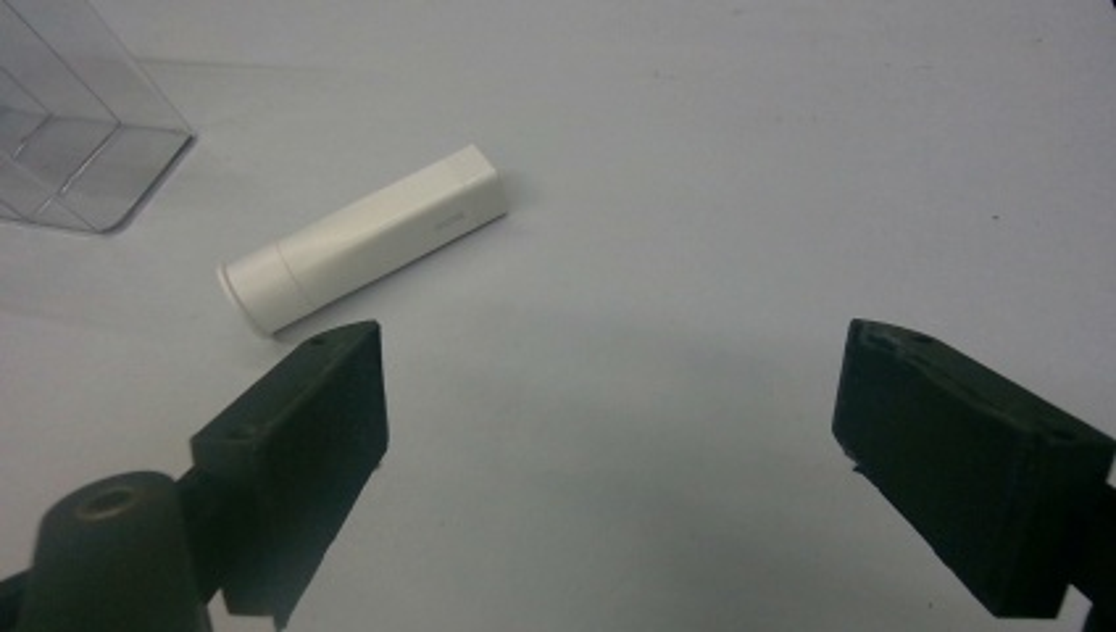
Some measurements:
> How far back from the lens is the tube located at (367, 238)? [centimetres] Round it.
17 cm
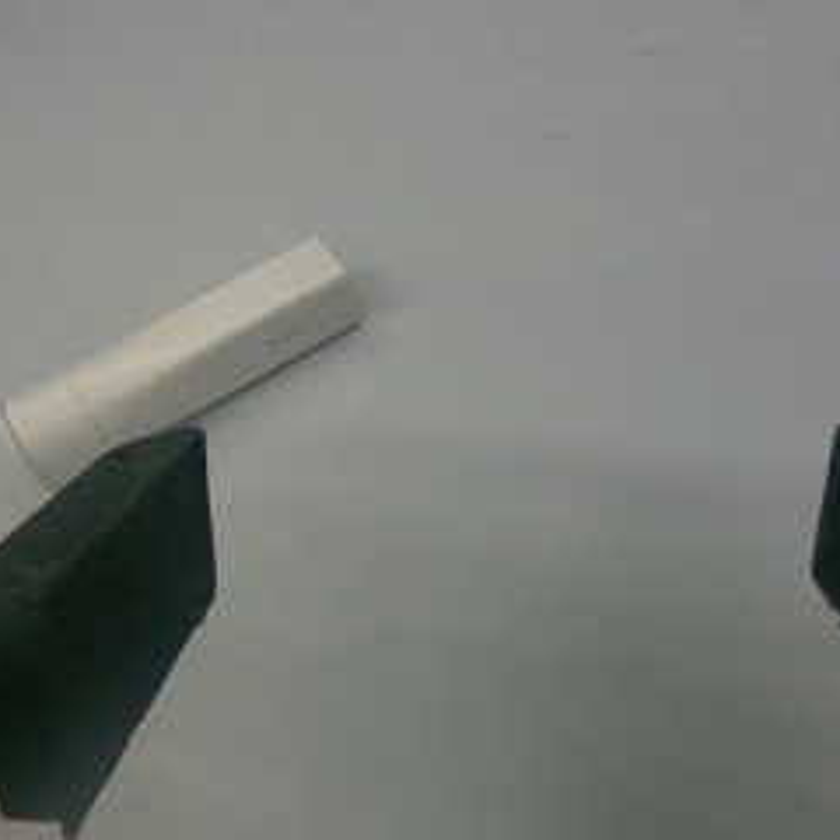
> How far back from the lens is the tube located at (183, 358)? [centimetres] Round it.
18 cm
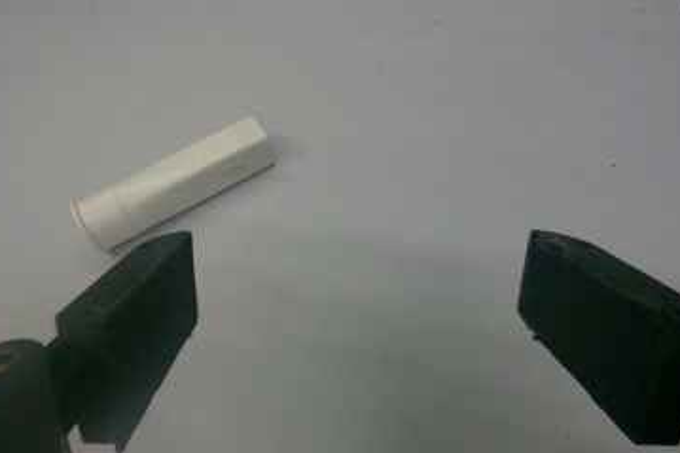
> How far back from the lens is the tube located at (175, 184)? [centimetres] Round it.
18 cm
